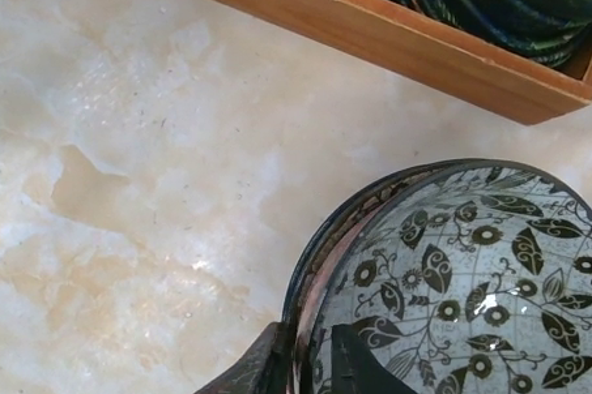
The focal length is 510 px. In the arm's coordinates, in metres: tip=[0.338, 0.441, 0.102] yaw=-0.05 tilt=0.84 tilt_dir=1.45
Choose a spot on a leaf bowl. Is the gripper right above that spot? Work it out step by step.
Leaf bowl: pixel (480, 294)
Going straight down, the gripper lands at: (309, 328)
Error right in the image ≈ 0.060 m
Error up in the image ≈ 0.007 m
Image right, in the arm's axes = (cos(yaw), sin(yaw)) = (cos(-0.05), sin(-0.05)) = (0.999, -0.050)
Image up, in the arm's axes = (-sin(yaw), cos(yaw)) = (0.050, 0.999)
Move = error right * image right + error up * image up = 0.060 * (0.999, -0.050) + 0.007 * (0.050, 0.999) = (0.060, 0.004) m
Target = tip + move = (0.338, 0.441) + (0.060, 0.004) = (0.398, 0.445) m
Distance to move = sqrt(0.060^2 + 0.004^2) = 0.060 m
Lined up (within 0.02 m)? 0.060 >= 0.02, so no
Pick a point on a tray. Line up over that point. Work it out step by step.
Tray: pixel (336, 13)
Going straight down, the gripper lands at: (309, 328)
Error right in the image ≈ 0.012 m
Error up in the image ≈ 0.108 m
Image right, in the arm's axes = (cos(yaw), sin(yaw)) = (cos(-0.05), sin(-0.05)) = (0.999, -0.050)
Image up, in the arm's axes = (-sin(yaw), cos(yaw)) = (0.050, 0.999)
Move = error right * image right + error up * image up = 0.012 * (0.999, -0.050) + 0.108 * (0.050, 0.999) = (0.017, 0.107) m
Target = tip + move = (0.338, 0.441) + (0.017, 0.107) = (0.355, 0.548) m
Distance to move = sqrt(0.017^2 + 0.107^2) = 0.108 m
Already lined up (within 0.02 m)? 0.108 >= 0.02, so no
